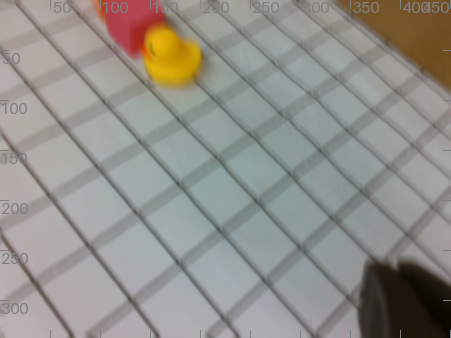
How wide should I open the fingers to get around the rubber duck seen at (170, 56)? 49 millimeters.
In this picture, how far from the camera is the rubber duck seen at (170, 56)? 358 millimeters.
